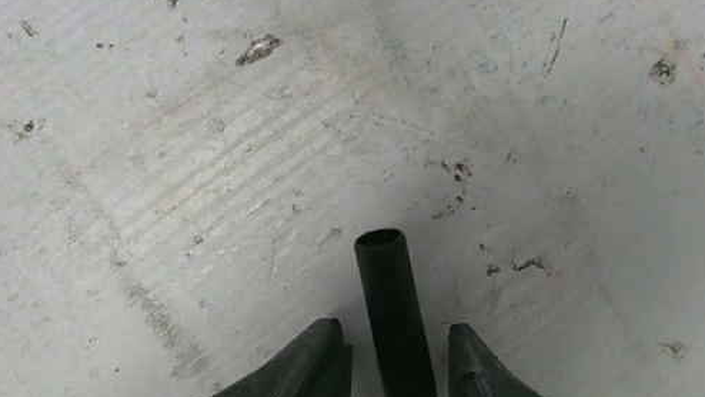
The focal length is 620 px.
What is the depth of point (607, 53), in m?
0.146
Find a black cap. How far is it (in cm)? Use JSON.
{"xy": [391, 292], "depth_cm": 14.1}
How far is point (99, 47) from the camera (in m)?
0.139
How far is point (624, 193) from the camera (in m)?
0.150
